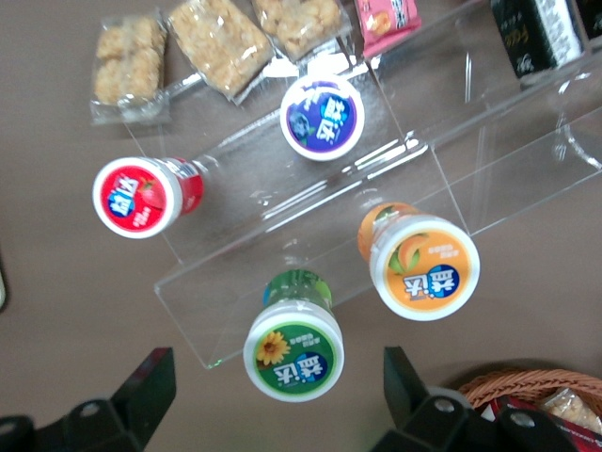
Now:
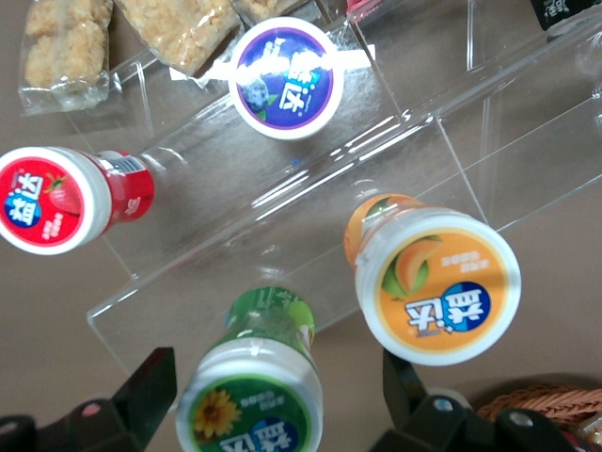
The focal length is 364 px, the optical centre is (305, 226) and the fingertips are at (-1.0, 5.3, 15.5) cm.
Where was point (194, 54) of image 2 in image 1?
[236, 80]
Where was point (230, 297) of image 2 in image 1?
[266, 277]
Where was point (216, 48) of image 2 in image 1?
[254, 75]
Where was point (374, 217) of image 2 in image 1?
[382, 220]
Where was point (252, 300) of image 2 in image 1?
[287, 279]
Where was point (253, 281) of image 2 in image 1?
[285, 265]
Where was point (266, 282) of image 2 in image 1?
[295, 266]
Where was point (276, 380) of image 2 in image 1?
[315, 326]
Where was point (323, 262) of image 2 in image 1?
[339, 252]
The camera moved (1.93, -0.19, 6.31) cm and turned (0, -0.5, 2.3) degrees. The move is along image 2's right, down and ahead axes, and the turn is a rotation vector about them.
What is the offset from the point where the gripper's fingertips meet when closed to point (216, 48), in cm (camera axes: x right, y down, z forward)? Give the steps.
In image 1: (254, 75)
Lens distortion: small
Without the rotation = (254, 75) rotated by (0, 0.5, -2.3) degrees = (251, 77)
Shift in x = 251 - 216 = 35 px
Pixels from centre = 251 - 305 = -54 px
Depth = (focal length × move right - pixels from centre × move ahead) / shift = (364 × 1.93 - (-54) × 6.31) / 35 = (702.52 - (-340.74)) / 35 = 1043.26 / 35 = 29.8 cm
Right of the camera ≈ -7.3 cm
Down from the camera ≈ -14.7 cm
Offset = (right, down, depth) - fingertips = (-7.3, -14.7, 29.8) - (-1.0, 5.3, 15.5) = (-6.3, -20.0, 14.3) cm
If I closed now, would that point be between the fingertips? no
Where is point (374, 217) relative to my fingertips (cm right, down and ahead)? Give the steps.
In image 1: (382, 220)
Lens distortion: small, but the point shifts too little to triangulate reliably
Depth ≈ 16.5 cm
Right of the camera = (x - centre x) × depth / focal length = (374 - 305) × 16.5 / 364 = 3.1 cm
Down from the camera = (y - centre y) × depth / focal length = (217 - 226) × 16.5 / 364 = -0.4 cm
Offset = (right, down, depth) - fingertips = (3.1, -0.4, 16.5) - (-1.0, 5.3, 15.5) = (4.1, -5.7, 1.0) cm
If I closed now, would that point be between the fingertips? no
